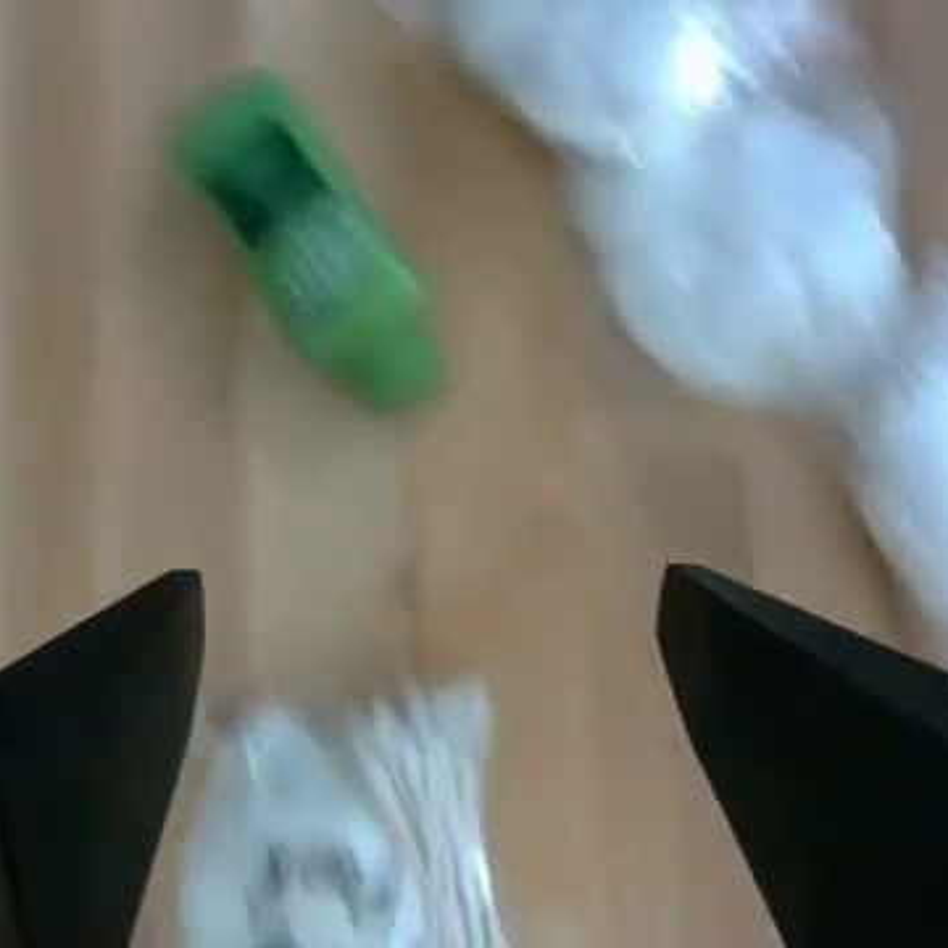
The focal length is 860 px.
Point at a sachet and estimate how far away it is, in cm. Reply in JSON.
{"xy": [333, 830], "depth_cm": 18.6}
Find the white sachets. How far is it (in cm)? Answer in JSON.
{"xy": [770, 196], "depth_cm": 21.6}
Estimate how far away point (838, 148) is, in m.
0.22
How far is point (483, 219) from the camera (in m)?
0.24
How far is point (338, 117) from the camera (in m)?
0.25
